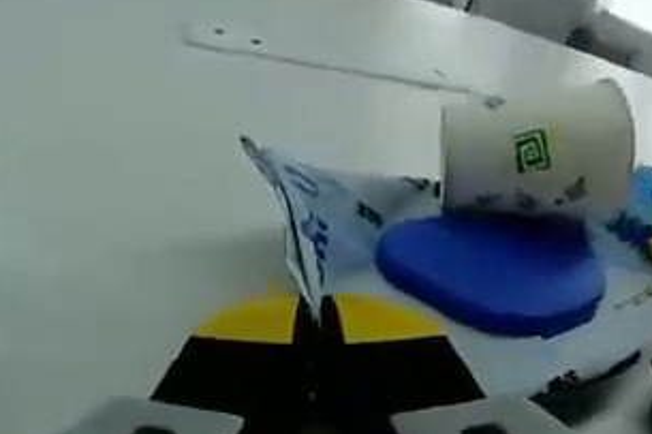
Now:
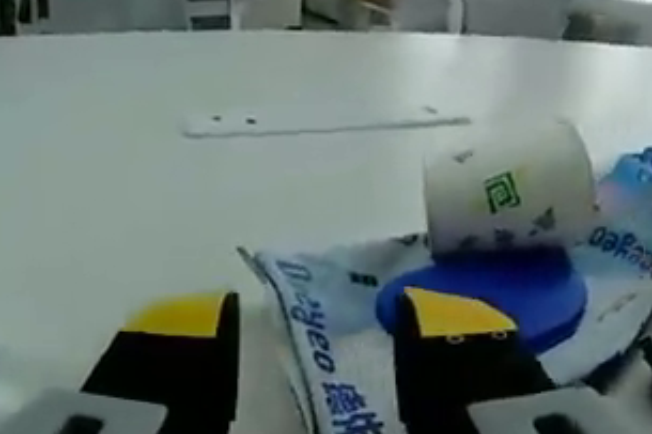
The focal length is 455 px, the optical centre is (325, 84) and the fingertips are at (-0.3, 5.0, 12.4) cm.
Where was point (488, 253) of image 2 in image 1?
[504, 215]
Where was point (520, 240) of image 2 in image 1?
[544, 208]
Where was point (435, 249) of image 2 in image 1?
[447, 200]
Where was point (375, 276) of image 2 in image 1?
[380, 215]
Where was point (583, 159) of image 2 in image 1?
[629, 132]
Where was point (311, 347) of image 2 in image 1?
[316, 269]
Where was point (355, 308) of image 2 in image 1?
[357, 245]
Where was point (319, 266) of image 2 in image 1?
[328, 184]
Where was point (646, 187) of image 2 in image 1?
out of view
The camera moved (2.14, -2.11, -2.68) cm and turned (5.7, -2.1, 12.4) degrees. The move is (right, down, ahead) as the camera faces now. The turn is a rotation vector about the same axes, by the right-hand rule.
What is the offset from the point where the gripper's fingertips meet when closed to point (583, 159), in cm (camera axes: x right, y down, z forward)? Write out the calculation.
In image 1: (629, 132)
Lens distortion: too large to triangulate
Depth ≈ 19.0 cm
Right of the camera ≈ 12.3 cm
Down from the camera ≈ 3.6 cm
Offset = (right, down, depth) - fingertips = (12.3, 3.6, 19.0) - (-0.3, 5.0, 12.4) = (12.6, -1.4, 6.6) cm
Would closing now pinch that exact spot? no
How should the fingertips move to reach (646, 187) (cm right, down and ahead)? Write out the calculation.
In image 1: out of view, so can't triangulate
Depth ≈ 23.0 cm
Right of the camera ≈ 20.3 cm
Down from the camera ≈ 6.5 cm
Offset = (right, down, depth) - fingertips = (20.3, 6.5, 23.0) - (-0.3, 5.0, 12.4) = (20.6, 1.5, 10.6) cm
Would closing now pinch that exact spot? no
